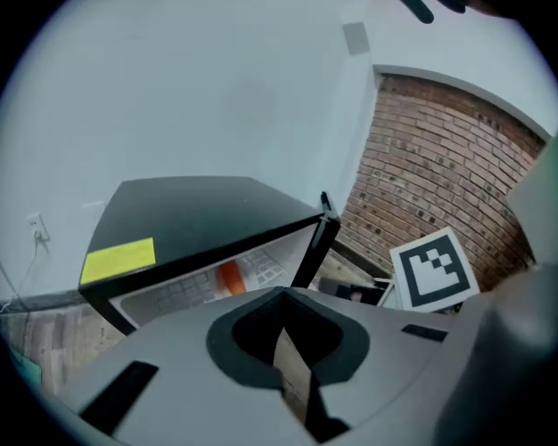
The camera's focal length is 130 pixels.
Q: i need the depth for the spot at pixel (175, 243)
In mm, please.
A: About 128 mm.
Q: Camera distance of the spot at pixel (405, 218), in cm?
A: Depth: 66.9 cm.
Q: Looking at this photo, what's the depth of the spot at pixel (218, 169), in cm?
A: About 43.2 cm from the camera.
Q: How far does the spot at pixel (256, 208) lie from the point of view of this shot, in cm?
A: I'd estimate 26.0 cm.
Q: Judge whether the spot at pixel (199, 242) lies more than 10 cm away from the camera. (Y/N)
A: Y
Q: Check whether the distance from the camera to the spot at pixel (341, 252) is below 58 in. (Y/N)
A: Y
